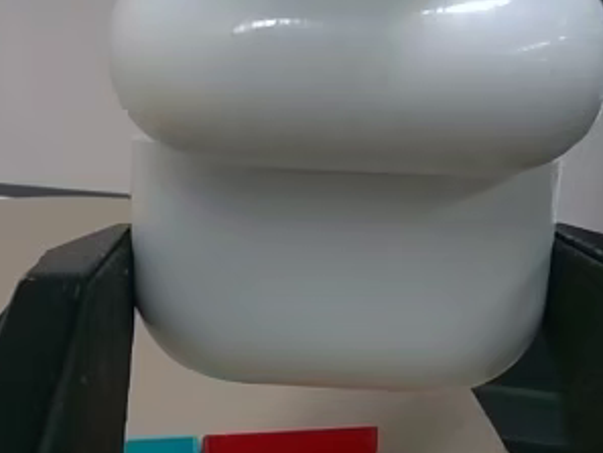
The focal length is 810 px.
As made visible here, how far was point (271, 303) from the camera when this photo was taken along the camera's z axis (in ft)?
0.31

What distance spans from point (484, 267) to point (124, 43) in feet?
0.15

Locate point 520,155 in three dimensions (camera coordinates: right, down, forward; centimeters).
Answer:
(2.2, -0.7, 8.1)

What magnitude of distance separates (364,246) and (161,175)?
0.02 meters

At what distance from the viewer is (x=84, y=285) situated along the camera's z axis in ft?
0.25

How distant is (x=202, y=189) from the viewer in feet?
0.29

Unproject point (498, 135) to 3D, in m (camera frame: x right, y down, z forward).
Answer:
(0.019, -0.009, 0.078)

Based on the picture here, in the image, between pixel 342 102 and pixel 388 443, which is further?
pixel 388 443

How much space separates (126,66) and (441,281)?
0.04m

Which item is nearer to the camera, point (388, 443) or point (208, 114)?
point (208, 114)

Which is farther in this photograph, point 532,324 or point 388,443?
point 388,443

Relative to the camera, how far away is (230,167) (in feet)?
0.29

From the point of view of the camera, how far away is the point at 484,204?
8.8 cm

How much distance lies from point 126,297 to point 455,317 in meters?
0.04

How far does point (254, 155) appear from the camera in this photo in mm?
83

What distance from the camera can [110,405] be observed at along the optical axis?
0.08 meters

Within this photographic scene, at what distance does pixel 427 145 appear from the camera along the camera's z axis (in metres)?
0.08

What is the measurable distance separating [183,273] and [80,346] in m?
0.02

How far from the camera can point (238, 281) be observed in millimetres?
93

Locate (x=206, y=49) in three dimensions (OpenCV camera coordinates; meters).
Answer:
(-0.009, -0.017, 0.075)
